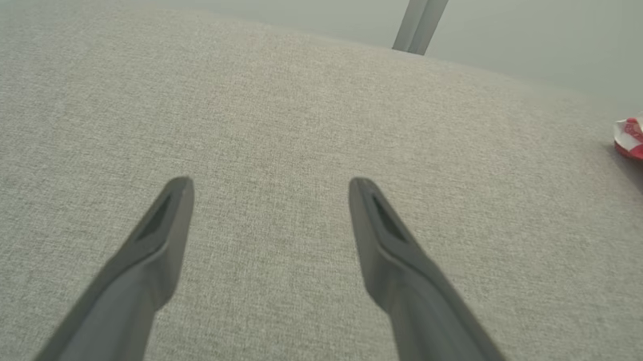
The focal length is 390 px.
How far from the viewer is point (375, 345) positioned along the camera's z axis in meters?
0.185

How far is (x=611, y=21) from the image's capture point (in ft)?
2.488

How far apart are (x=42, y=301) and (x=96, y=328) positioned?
130mm

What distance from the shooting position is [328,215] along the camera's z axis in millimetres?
228

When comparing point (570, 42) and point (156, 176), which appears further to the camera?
point (570, 42)

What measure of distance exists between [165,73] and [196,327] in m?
0.212

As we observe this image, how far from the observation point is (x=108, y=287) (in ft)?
0.218

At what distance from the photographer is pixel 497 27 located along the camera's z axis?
0.765 m

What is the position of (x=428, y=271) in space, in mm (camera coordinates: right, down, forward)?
(20, 17, 79)

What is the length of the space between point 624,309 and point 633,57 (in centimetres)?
76.9

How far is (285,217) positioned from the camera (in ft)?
0.718

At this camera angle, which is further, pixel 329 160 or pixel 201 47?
pixel 201 47

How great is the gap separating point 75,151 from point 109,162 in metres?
0.024

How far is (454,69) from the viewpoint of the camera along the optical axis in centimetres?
45.5

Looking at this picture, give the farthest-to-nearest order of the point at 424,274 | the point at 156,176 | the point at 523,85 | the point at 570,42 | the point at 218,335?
1. the point at 570,42
2. the point at 523,85
3. the point at 156,176
4. the point at 218,335
5. the point at 424,274

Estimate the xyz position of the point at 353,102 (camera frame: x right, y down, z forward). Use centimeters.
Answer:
(2.5, -6.4, 32.5)

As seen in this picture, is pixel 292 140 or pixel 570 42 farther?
pixel 570 42

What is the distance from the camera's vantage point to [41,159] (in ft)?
0.671

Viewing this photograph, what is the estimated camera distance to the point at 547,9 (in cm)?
74.3

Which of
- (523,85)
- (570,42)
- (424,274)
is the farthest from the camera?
(570,42)

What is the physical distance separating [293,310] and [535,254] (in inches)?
5.91

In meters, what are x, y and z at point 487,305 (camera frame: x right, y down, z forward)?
(0.084, 0.064, 0.214)

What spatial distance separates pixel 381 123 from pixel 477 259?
0.405 ft
